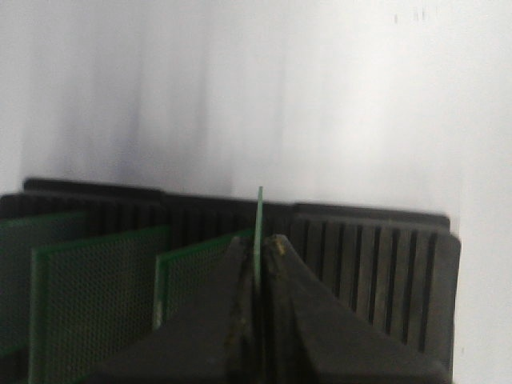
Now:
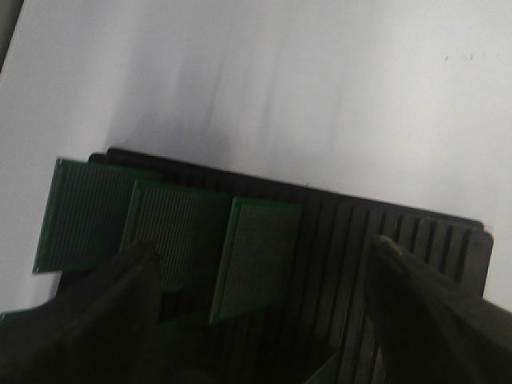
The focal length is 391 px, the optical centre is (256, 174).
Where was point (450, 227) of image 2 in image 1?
[414, 233]
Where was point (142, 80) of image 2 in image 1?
[50, 92]
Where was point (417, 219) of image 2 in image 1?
[378, 227]
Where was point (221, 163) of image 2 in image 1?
[157, 181]
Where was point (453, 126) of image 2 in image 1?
[409, 112]
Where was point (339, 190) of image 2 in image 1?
[293, 196]
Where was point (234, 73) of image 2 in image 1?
[159, 73]
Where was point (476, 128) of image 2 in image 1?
[434, 111]
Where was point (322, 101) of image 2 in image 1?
[263, 97]
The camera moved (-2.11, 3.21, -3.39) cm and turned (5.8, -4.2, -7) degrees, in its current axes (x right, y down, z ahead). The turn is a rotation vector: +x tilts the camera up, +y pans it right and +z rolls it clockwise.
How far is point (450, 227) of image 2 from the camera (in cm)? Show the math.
Match in image 1: (414, 233)
Lens distortion: small
Without the rotation = (414, 233) rotated by (-5.8, 4.2, 7) degrees = (441, 299)
Disparity in y = 299 − 227 = 72 px
Pixels from centre = 299 − 174 = 125 px
Depth = (focal length × move down − pixels from centre × move ahead) / disparity = (391 × 3.21 − 125 × (-3.39)) / 72 = (1255.11 − (-423.75)) / 72 = 1678.86 / 72 = 23.3 cm
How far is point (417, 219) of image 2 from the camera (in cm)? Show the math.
Match in image 1: (378, 227)
Lens distortion: small
Without the rotation = (378, 227) rotated by (-5.8, 4.2, 7) degrees = (403, 287)
Disparity in y = 287 − 219 = 68 px
Pixels from centre = 287 − 174 = 113 px
Depth = (focal length × move down − pixels from centre × move ahead) / disparity = (391 × 3.21 − 113 × (-3.39)) / 68 = (1255.11 − (-383.07)) / 68 = 1638.18 / 68 = 24.1 cm
